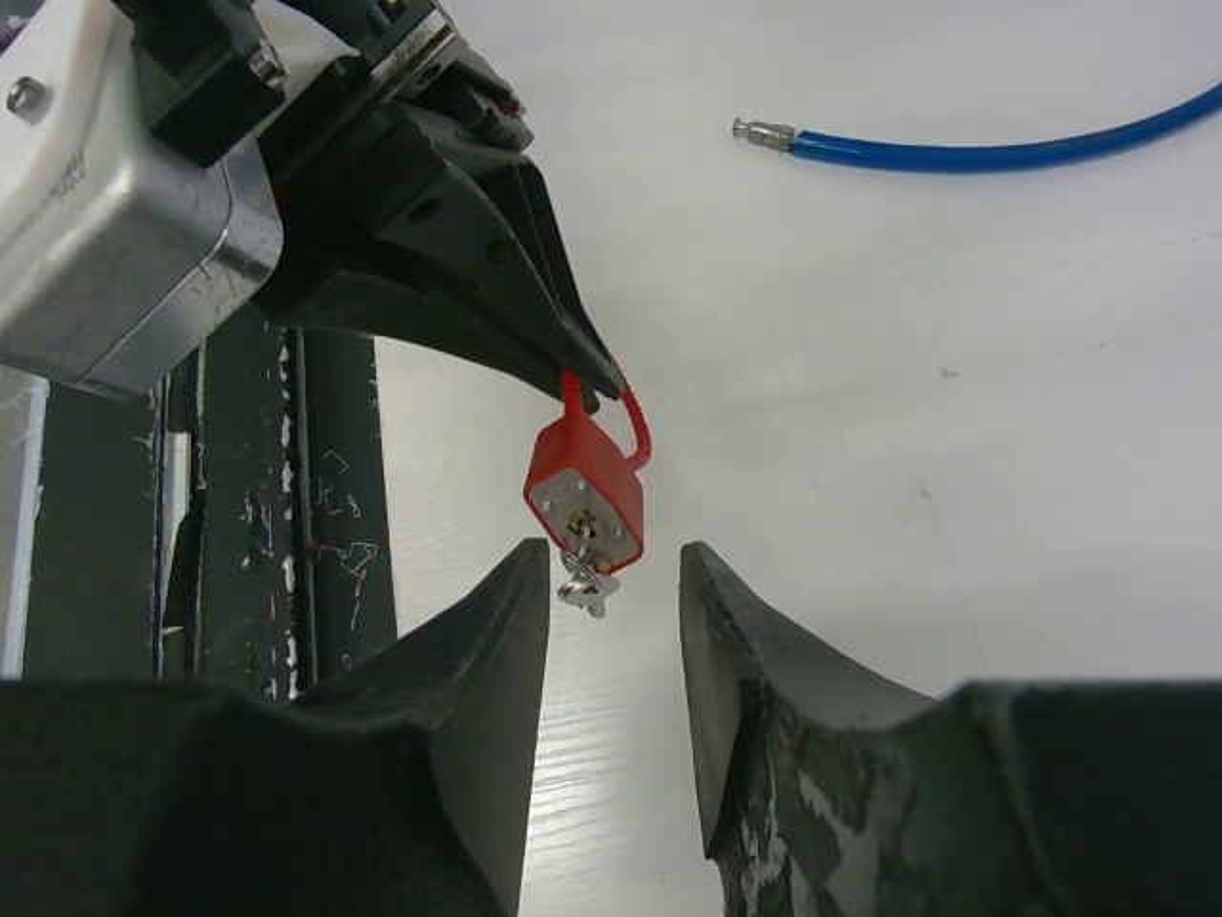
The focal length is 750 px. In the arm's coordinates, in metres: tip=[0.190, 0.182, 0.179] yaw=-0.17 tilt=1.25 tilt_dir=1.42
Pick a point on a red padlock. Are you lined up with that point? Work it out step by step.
Red padlock: at (583, 486)
Going straight down, the gripper lands at: (641, 665)
Gap right in the image ≈ -0.009 m
Gap up in the image ≈ 0.025 m
Image right, in the arm's axes = (cos(yaw), sin(yaw)) = (cos(-0.17), sin(-0.17)) = (0.986, -0.169)
Image up, in the arm's axes = (-sin(yaw), cos(yaw)) = (0.169, 0.986)
Move = gap right × image right + gap up × image up = -0.009 × (0.986, -0.169) + 0.025 × (0.169, 0.986) = (-0.005, 0.026) m
Target = tip + move = (0.190, 0.182) + (-0.005, 0.026) = (0.185, 0.208) m
Length of the move = √((-0.005)² + 0.026²) = 0.026 m
Lined up (within 0.02 m)? 0.026 ≥ 0.02, so no
